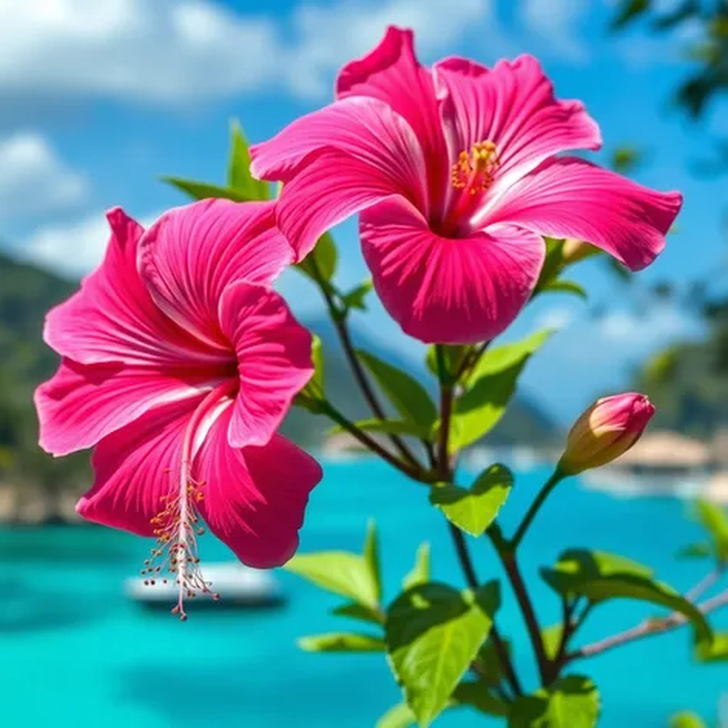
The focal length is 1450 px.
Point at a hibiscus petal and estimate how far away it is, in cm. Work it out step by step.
Pixel: (589, 208)
Edges: (505, 193), (671, 224)
Apparent span = sqrt((671 - 505)^2 + (224 - 193)^2) = 169 px
Physical span: about 5.2 cm
Distance = focal length * physical span / apparent span = 1450 * 5.2 / 169 = 44.6 cm
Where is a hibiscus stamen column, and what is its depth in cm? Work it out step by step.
Pixel: (185, 509)
Edges: (173, 611), (213, 389)
Apparent span = sqrt((213 - 173)^2 + (611 - 389)^2) = 226 px
Physical span: about 6.8 cm
Distance = focal length * physical span / apparent span = 1450 * 6.8 / 226 = 43.6 cm
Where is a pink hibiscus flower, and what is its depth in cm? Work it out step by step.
Pixel: (455, 185)
Edges: (258, 145), (665, 232)
Apparent span = sqrt((665 - 258)^2 + (232 - 145)^2) = 416 px
Physical span: about 13.0 cm
Distance = focal length * physical span / apparent span = 1450 * 13.0 / 416 = 45.3 cm
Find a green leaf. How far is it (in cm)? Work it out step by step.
Pixel: (617, 583)
Edges: (542, 569), (707, 622)
Apparent span = sqrt((707 - 542)^2 + (622 - 569)^2) = 173 px
Physical span: about 6.4 cm
Distance = focal length * physical span / apparent span = 1450 * 6.4 / 173 = 53.6 cm
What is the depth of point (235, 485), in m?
0.420
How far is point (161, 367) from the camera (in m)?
0.473
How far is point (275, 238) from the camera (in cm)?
42.4
